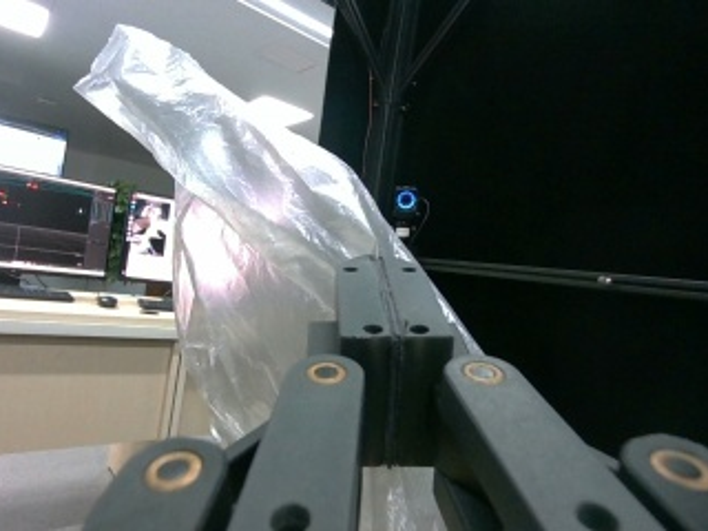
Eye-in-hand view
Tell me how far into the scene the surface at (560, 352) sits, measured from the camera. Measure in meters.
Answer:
1.17
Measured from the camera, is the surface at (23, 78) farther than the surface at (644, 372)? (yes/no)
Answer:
yes
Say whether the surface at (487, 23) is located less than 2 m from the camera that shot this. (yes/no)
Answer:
yes
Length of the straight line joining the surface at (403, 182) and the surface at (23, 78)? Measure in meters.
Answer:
4.11
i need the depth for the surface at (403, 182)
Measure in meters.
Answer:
1.58
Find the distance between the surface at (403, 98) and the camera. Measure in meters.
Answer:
1.60
